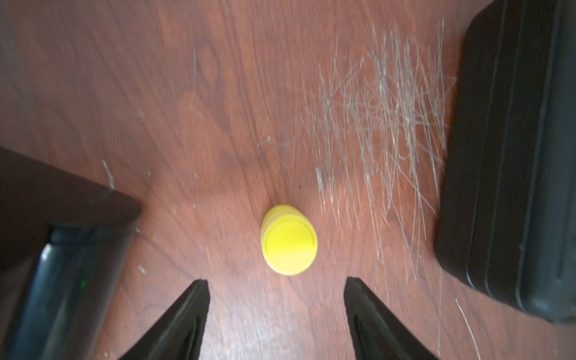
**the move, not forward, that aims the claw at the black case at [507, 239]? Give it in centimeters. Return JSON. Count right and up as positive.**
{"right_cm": 12.5, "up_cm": 1.0}

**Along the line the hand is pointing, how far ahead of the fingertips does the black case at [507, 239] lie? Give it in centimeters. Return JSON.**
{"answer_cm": 2.4}

